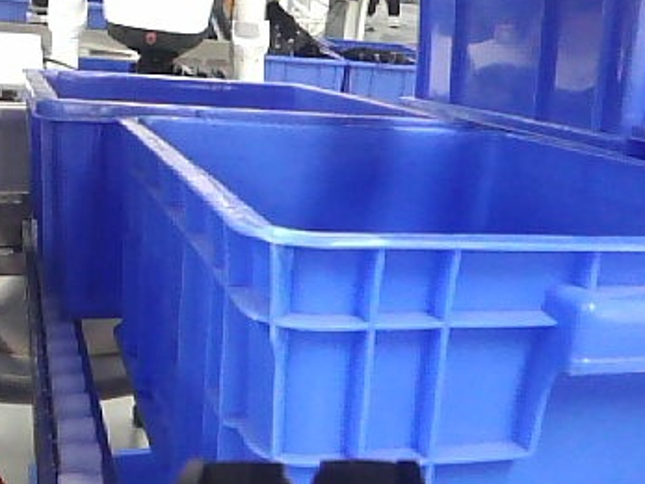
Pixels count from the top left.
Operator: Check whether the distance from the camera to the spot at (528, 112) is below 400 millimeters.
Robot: no
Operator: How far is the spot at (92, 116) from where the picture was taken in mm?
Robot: 649 millimeters
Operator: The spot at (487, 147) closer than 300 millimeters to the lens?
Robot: no
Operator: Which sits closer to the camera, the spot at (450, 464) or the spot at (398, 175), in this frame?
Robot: the spot at (450, 464)
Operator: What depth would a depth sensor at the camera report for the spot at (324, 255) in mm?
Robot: 284 millimeters
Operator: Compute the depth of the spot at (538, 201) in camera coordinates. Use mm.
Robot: 683 millimeters
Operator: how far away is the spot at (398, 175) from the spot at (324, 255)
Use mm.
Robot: 474 millimeters
